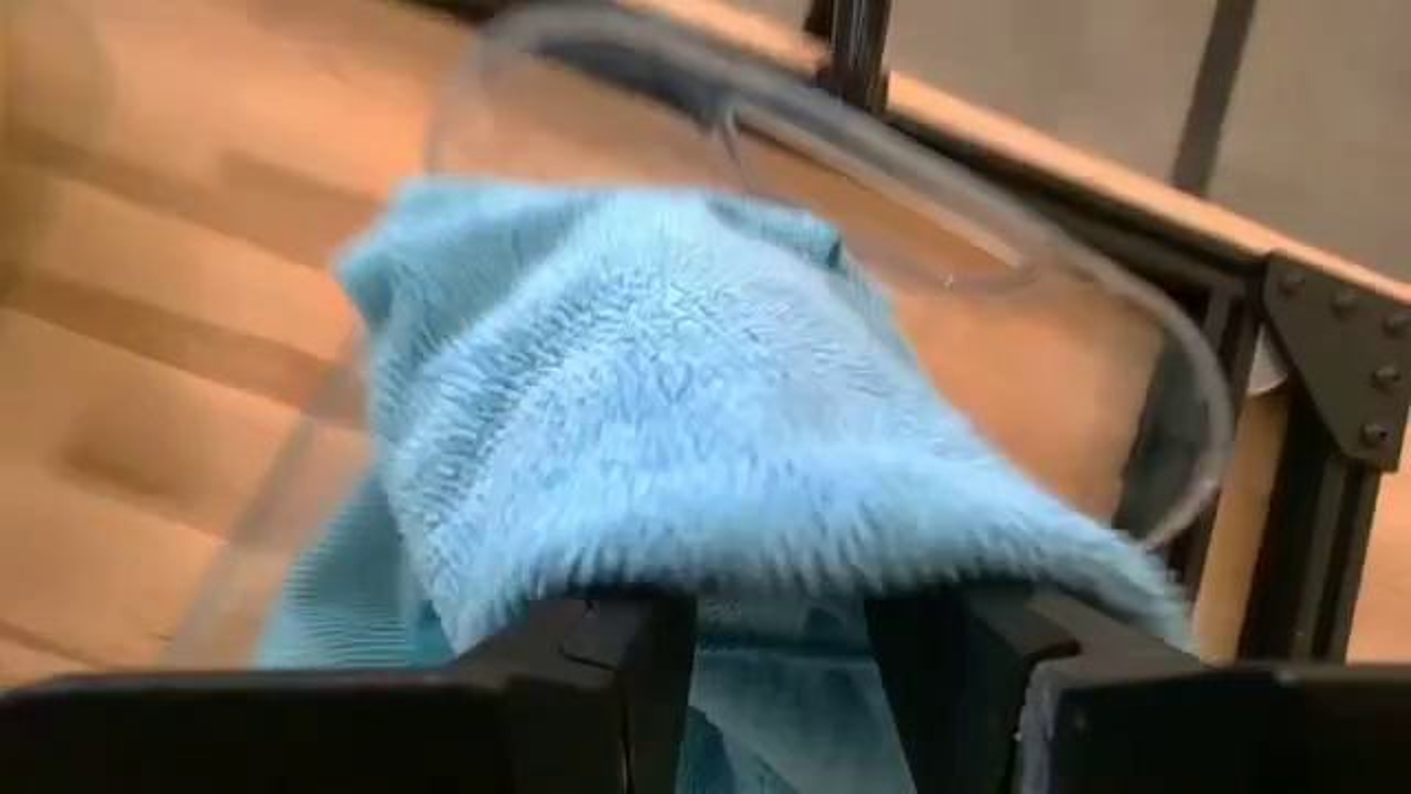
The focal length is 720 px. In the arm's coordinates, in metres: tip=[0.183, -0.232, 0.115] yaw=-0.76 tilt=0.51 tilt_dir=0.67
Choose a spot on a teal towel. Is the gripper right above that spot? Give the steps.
Teal towel: at (706, 420)
Going straight down, the gripper lands at: (785, 521)
Offset right in the image ≈ -0.013 m
Offset up in the image ≈ 0.014 m
Image right, in the arm's axes = (cos(yaw), sin(yaw)) = (cos(-0.76), sin(-0.76)) = (0.725, -0.689)
Image up, in the arm's axes = (-sin(yaw), cos(yaw)) = (0.689, 0.725)
Move = offset right × image right + offset up × image up = -0.013 × (0.725, -0.689) + 0.014 × (0.689, 0.725) = (0.000, 0.019) m
Target = tip + move = (0.183, -0.232) + (0.000, 0.019) = (0.183, -0.213) m
Distance to move = √(0.000² + 0.019²) = 0.019 m
Lined up (within 0.02 m)? 0.019 < 0.02, so yes
